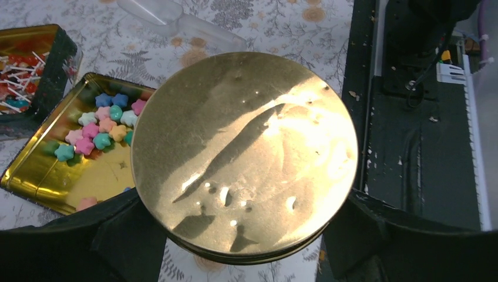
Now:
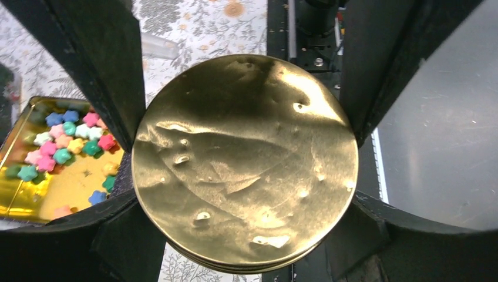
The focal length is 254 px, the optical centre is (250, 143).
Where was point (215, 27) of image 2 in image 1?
[289, 30]
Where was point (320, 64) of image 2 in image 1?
[413, 88]
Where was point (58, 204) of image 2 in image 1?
[86, 194]
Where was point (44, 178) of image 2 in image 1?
[79, 162]
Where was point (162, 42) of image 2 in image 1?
[231, 37]
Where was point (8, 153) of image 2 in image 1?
[50, 127]
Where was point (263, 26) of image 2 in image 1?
[345, 36]
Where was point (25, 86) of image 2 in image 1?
[84, 63]
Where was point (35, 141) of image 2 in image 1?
[79, 119]
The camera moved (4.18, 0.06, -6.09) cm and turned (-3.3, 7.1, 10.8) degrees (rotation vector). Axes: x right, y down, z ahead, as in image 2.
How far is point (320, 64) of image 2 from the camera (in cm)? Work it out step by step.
Same point in image 1: (413, 88)
Lens distortion: small
Without the rotation = (413, 88) rotated by (3.3, -7.1, -10.8) degrees = (361, 51)
Parallax in x = 361 - 320 = 41 px
Pixels from centre = 361 - 250 = 111 px
Depth = (focal length · move right - pixels from centre · move ahead) / parallax = (254 · 4.18 - 111 · (-6.09)) / 41 = (1061.72 - (-675.99)) / 41 = 1737.71 / 41 = 42.4 cm
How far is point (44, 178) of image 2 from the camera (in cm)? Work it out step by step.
Same point in image 1: (79, 162)
Lens distortion: small
Without the rotation = (79, 162) rotated by (3.3, -7.1, -10.8) degrees = (36, 186)
Parallax in x = 36 - 44 = -8 px, too small to triangulate
Depth ≈ 36.8 cm
